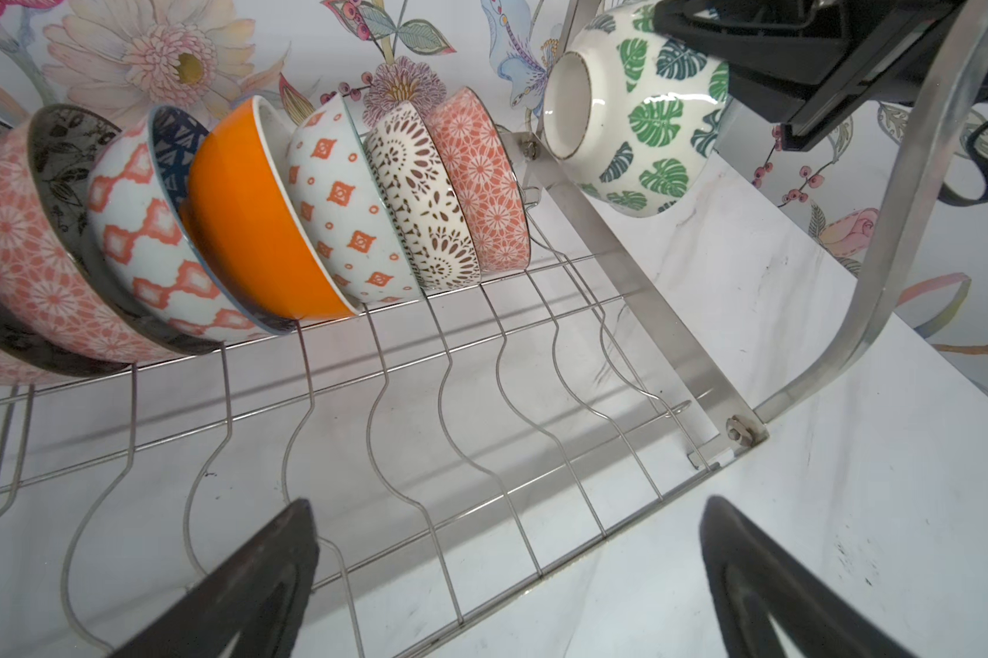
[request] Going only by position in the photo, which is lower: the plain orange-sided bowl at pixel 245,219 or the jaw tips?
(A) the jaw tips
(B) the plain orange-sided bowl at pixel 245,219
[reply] (A) the jaw tips
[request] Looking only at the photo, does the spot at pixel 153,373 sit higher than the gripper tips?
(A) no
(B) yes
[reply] (B) yes
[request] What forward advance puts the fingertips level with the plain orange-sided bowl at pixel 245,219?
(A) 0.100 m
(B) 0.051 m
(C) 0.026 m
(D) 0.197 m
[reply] (A) 0.100 m
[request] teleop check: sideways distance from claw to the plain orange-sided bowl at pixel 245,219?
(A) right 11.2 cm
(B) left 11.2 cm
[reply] (B) left 11.2 cm
